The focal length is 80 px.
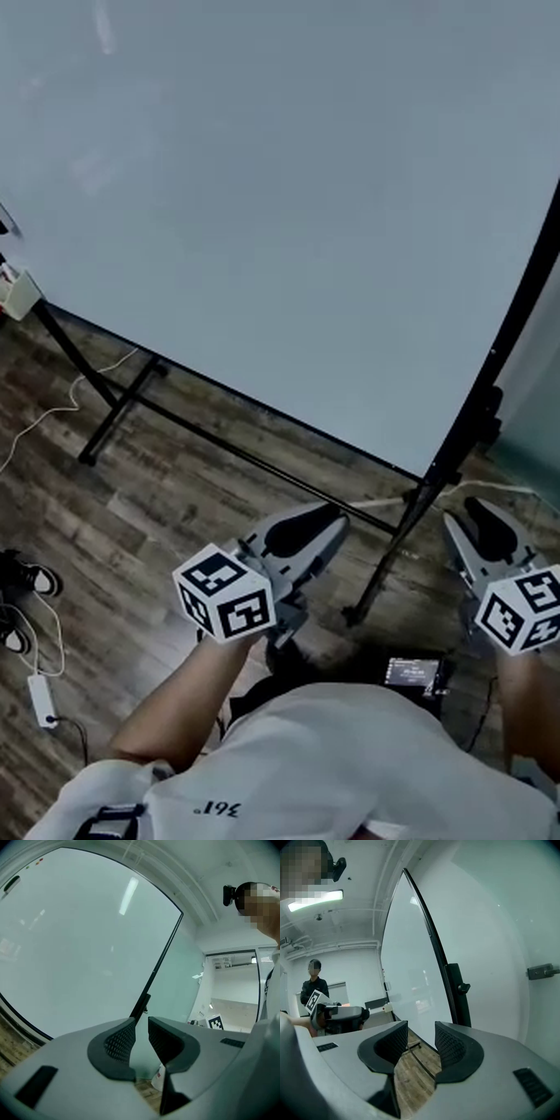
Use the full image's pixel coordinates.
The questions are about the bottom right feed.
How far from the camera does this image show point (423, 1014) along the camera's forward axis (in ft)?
1.089

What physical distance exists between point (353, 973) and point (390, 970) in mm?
2312

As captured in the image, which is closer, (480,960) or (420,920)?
(420,920)

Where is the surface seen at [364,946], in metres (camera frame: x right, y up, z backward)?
(-1.821, 1.095, -2.354)

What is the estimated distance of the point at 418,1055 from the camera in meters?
1.118

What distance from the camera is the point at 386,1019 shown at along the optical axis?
7.915 feet

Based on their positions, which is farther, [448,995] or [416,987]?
[416,987]

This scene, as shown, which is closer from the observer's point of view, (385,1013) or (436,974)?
(436,974)

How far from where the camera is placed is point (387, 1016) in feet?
8.036

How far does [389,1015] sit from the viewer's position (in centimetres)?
249.3

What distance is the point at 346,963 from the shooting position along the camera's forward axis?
6.874ft

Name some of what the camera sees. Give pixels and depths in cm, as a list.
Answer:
- clamping knob [463,987]: 15.5 cm
- board [409,966]: 35.1 cm

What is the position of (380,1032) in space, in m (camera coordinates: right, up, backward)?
(-0.038, -0.049, -0.066)

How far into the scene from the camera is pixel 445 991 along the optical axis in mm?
200

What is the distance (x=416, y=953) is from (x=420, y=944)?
0.037m

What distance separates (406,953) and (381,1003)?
2.421 m

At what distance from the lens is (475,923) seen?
1.497 ft

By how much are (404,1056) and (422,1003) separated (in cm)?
147.9
